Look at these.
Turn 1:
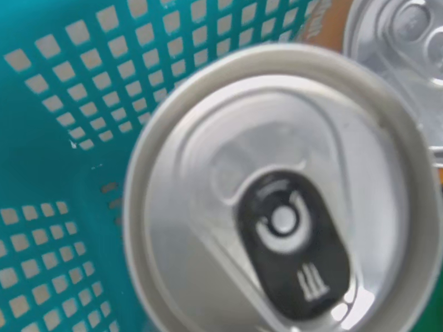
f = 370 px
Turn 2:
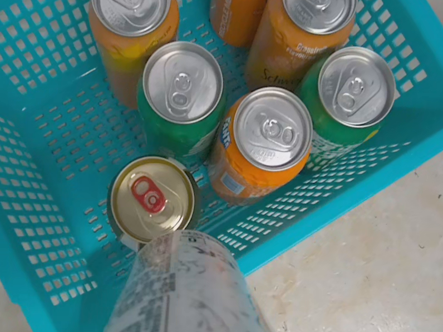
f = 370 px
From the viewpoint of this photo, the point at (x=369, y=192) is twenty-seven centimetres away.
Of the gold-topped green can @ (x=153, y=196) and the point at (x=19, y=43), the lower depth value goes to the gold-topped green can @ (x=153, y=196).
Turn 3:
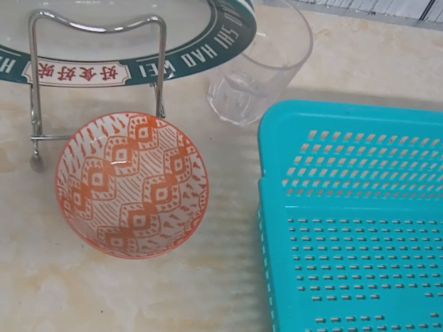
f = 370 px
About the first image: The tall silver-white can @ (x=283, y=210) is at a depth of six centimetres.
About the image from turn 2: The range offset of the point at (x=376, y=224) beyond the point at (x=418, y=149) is nine centimetres.
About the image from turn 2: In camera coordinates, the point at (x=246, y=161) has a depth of twenty-five centimetres.
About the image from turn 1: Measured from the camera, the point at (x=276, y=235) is six centimetres away.
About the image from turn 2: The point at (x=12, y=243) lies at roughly twenty-three centimetres from the camera.
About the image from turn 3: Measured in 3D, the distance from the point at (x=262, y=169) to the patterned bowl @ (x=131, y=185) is thirteen centimetres.
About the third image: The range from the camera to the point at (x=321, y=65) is forty-eight centimetres.
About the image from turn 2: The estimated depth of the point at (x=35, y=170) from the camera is thirty-two centimetres.
